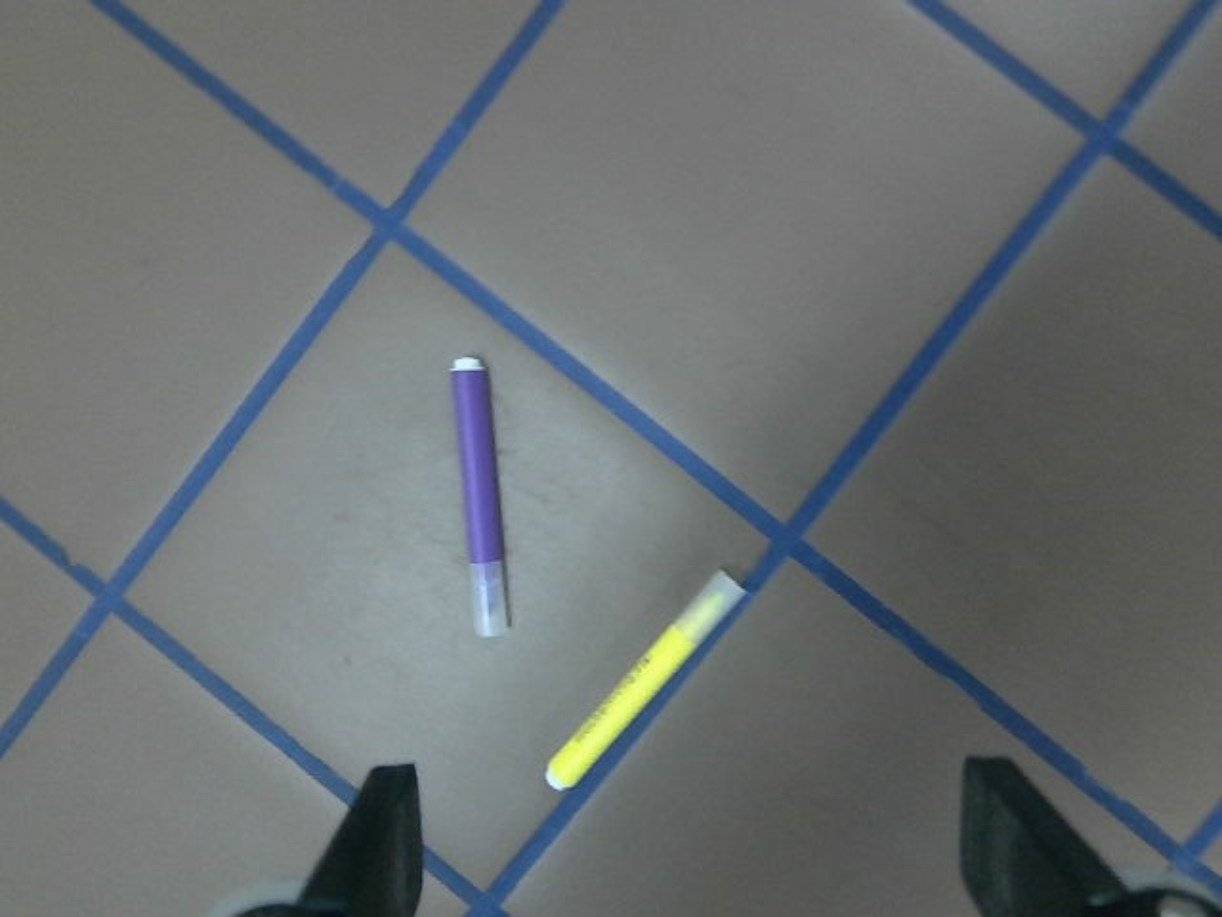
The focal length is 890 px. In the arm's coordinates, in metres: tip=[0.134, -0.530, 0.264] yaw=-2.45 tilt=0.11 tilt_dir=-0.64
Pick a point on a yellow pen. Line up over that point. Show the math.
Yellow pen: pixel (718, 597)
Where the gripper would land: (662, 576)
Offset right in the image ≈ 0.026 m
Offset up in the image ≈ -0.009 m
Image right, in the arm's axes = (cos(yaw), sin(yaw)) = (cos(-2.45), sin(-2.45)) = (-0.770, -0.638)
Image up, in the arm's axes = (-sin(yaw), cos(yaw)) = (0.638, -0.770)
Move = offset right * image right + offset up * image up = 0.026 * (-0.770, -0.638) + (-0.009) * (0.638, -0.770) = (-0.026, -0.010) m
New position = tip + move = (0.134, -0.530) + (-0.026, -0.010) = (0.108, -0.540) m
Distance to move = sqrt((-0.026)^2 + (-0.010)^2) = 0.028 m
Lined up already (within 0.02 m)? 0.028 >= 0.02, so no
